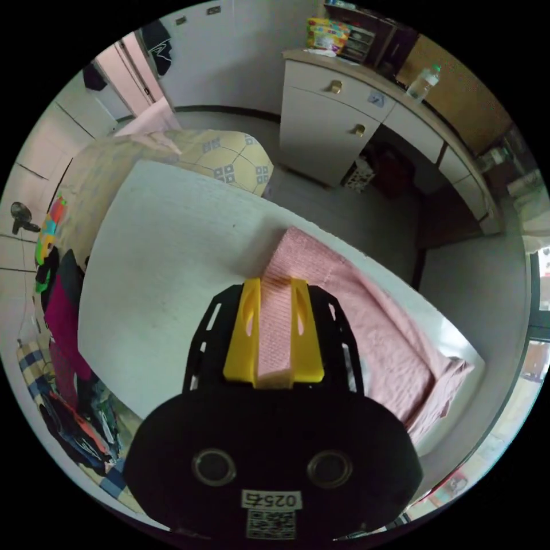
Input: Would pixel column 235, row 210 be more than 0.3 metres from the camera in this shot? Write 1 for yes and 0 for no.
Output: 0
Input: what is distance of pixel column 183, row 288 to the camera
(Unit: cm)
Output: Approximately 18.2 centimetres.
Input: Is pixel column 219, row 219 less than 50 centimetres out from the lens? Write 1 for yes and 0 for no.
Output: 1
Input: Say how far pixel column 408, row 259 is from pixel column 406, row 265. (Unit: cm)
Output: Around 5.8 centimetres.
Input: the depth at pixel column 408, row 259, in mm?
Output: 1072 millimetres.
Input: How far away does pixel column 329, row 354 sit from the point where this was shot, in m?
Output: Somewhere near 0.067 metres.
